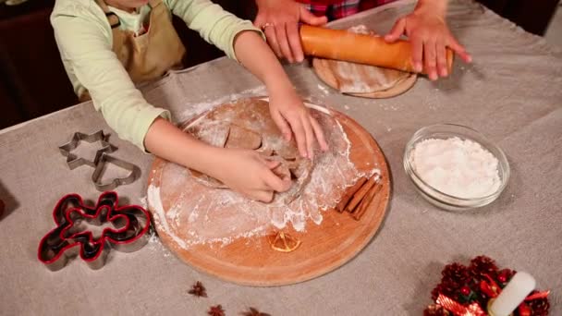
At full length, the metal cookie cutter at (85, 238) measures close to 146 mm.
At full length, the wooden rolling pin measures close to 261 mm.
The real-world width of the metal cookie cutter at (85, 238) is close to 97 mm.
